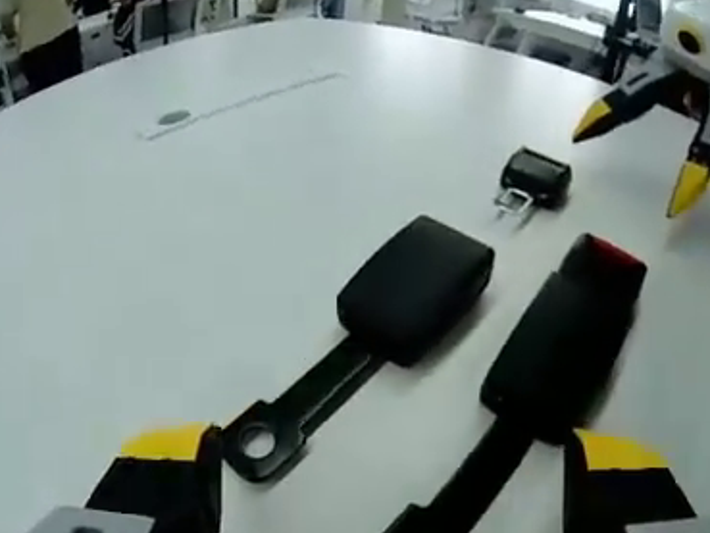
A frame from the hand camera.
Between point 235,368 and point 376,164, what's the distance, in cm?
21.1 centimeters
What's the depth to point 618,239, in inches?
10.3 inches
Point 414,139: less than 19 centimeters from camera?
no
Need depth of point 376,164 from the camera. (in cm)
33.2 centimeters
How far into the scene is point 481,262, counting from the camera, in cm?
20.4 centimeters
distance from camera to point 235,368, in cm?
18.7 centimeters
